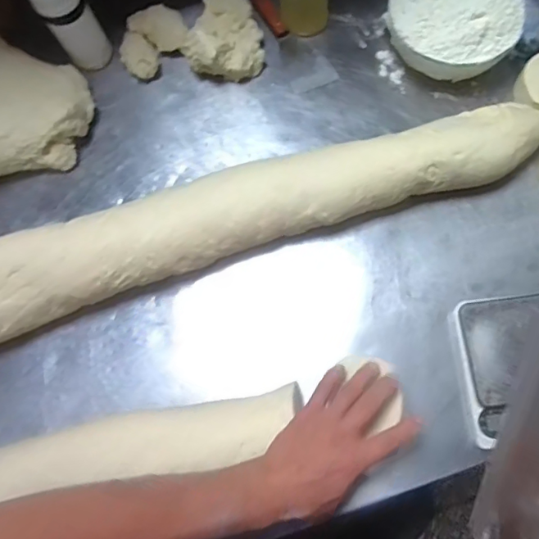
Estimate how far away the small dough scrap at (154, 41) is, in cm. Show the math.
Edges: (177, 10), (124, 65)
Physical span: about 11.7 cm
Span in pixels = sqrt((177 - 124)^2 + (65 - 10)^2) = 76 px
Focal length: about 520 px
Distance = focal length * physical span / span in pixels = 520 * 11.7 / 76 = 80.1 cm
